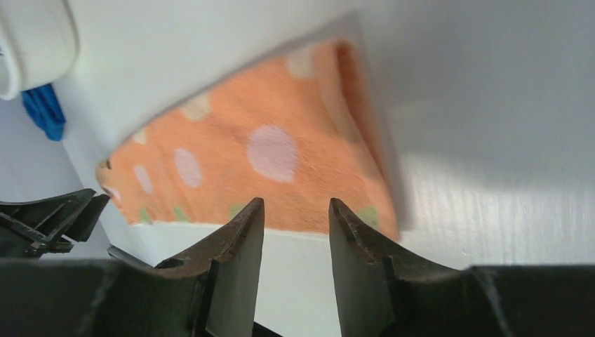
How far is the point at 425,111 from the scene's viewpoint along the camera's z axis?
13.7 cm

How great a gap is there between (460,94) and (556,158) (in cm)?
4.2

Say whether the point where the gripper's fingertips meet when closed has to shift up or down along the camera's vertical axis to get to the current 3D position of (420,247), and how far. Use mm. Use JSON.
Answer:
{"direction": "down", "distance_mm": 26}

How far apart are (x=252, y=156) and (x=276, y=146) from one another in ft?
0.086

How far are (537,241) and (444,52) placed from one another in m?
0.089

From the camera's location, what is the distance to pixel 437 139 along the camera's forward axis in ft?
0.452

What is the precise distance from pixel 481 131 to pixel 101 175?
0.525m

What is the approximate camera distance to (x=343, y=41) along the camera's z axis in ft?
0.490

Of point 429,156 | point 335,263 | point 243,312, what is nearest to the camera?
point 243,312

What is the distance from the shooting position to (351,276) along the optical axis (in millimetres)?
86

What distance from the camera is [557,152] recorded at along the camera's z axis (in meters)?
0.111

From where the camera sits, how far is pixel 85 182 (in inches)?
26.12

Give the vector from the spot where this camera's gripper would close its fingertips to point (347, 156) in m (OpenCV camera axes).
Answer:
(0.028, -0.023, 0.017)

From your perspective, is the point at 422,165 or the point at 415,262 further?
the point at 422,165

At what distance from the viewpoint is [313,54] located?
16.0cm

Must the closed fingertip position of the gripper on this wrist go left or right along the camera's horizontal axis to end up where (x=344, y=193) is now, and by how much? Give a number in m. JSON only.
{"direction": "right", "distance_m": 0.028}

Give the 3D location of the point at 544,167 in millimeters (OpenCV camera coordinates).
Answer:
(94, 0, 115)

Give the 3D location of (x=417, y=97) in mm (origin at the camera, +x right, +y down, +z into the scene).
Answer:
(53, -32, 137)

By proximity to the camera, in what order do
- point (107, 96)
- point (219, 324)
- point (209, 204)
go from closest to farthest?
1. point (219, 324)
2. point (209, 204)
3. point (107, 96)

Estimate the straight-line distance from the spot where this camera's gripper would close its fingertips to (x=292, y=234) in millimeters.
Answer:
96

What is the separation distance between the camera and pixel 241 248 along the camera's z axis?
8.7 cm

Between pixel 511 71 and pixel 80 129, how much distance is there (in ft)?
2.086

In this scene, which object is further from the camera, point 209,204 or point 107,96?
point 107,96

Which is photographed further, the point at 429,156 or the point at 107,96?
the point at 107,96

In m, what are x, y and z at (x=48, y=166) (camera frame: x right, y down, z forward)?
(-0.603, -0.006, 0.716)

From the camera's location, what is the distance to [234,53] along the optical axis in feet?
0.666

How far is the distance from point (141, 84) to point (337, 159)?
24.6cm
